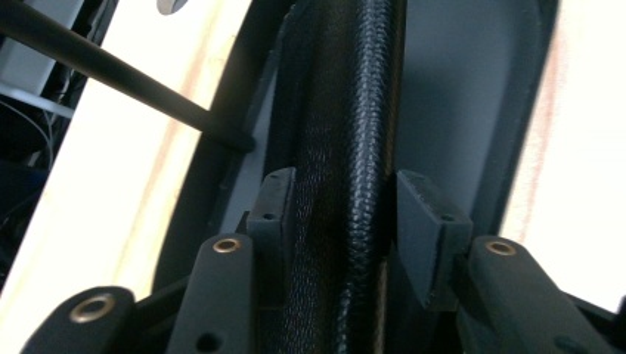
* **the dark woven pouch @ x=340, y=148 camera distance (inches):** 4.0
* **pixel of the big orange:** Not in this picture.
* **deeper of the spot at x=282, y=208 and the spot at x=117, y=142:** spot at x=117, y=142
